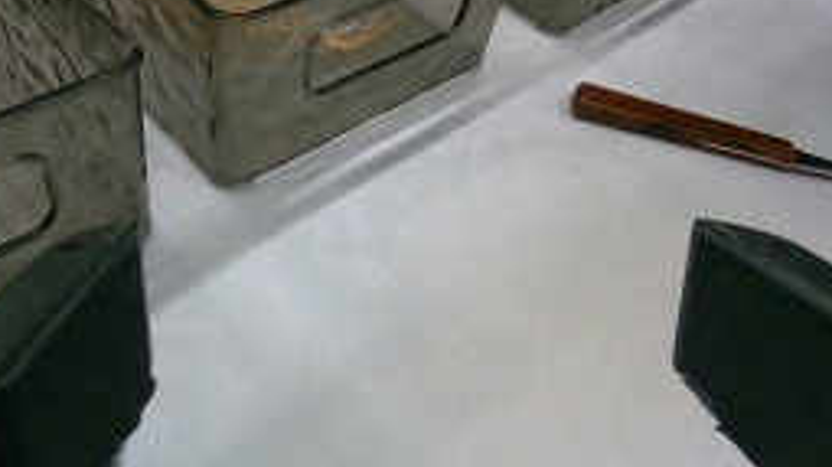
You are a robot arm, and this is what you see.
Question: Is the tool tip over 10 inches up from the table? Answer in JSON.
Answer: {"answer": false}

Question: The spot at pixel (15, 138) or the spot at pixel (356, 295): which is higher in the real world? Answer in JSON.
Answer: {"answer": "spot at pixel (15, 138)"}

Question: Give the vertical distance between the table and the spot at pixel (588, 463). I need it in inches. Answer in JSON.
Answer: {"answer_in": 0.0}

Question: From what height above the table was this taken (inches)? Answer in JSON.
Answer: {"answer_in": 7.8}

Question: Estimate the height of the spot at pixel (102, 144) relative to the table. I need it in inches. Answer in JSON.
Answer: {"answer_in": 2.1}

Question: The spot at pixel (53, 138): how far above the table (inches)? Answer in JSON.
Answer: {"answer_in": 2.5}

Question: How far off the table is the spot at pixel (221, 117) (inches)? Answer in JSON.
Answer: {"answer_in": 1.4}

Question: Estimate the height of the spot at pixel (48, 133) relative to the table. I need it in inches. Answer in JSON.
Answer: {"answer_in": 2.6}

